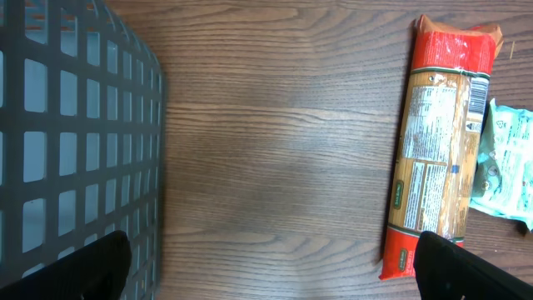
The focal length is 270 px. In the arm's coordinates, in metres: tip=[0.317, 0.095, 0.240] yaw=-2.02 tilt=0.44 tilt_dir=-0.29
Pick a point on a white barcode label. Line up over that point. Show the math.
White barcode label: pixel (480, 82)
Where the gripper would land: (281, 174)
Gap right in the picture ≈ 0.213 m
Gap up in the picture ≈ 0.106 m
Picture right, in the arm's axes = (cos(yaw), sin(yaw)) = (cos(-2.02), sin(-2.02)) = (-0.434, -0.901)
Picture up, in the arm's axes = (-sin(yaw), cos(yaw)) = (0.901, -0.434)
Move = gap right × picture right + gap up × picture up = 0.213 × (-0.434, -0.901) + 0.106 × (0.901, -0.434) = (0.003, -0.238) m
Target = tip + move = (0.317, 0.095) + (0.003, -0.238) = (0.320, -0.143) m
Length of the move = √(0.003² + (-0.238)²) = 0.238 m
Lined up before the move (within 0.02 m)? 0.238 ≥ 0.02, so no
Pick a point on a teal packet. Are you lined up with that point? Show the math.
Teal packet: pixel (502, 188)
Where the gripper would land: (281, 174)
Gap right in the picture ≈ 0.241 m
Gap up in the picture ≈ -0.008 m
Picture right, in the arm's axes = (cos(yaw), sin(yaw)) = (cos(-2.02), sin(-2.02)) = (-0.434, -0.901)
Picture up, in the arm's axes = (-sin(yaw), cos(yaw)) = (0.901, -0.434)
Move = gap right × picture right + gap up × picture up = 0.241 × (-0.434, -0.901) + (-0.008) × (0.901, -0.434) = (-0.112, -0.214) m
Target = tip + move = (0.317, 0.095) + (-0.112, -0.214) = (0.205, -0.119) m
Length of the move = √((-0.112)² + (-0.214)²) = 0.242 m
Lined up (within 0.02 m)? 0.242 ≥ 0.02, so no
